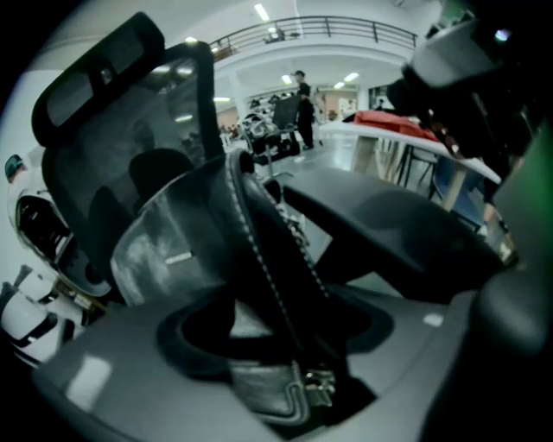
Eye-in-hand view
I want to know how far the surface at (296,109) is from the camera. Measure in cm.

99.0 centimetres.

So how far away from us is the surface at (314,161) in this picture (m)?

2.172 metres.

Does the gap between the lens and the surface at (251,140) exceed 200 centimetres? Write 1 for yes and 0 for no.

0

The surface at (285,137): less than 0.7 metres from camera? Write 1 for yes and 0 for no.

0

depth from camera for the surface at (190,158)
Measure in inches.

8.2 inches.

